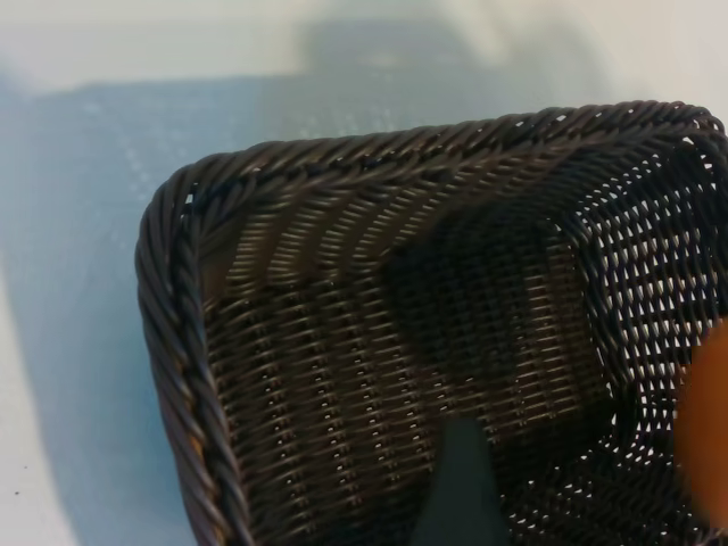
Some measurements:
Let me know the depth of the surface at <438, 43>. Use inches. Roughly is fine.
10 inches.
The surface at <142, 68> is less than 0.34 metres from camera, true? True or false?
True.
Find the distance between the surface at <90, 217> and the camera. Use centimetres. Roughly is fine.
20 centimetres.
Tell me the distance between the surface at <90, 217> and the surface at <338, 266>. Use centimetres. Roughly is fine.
8 centimetres.
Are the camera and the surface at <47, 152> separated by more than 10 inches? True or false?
False.
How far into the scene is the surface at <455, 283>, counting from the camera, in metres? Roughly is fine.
0.24 metres.
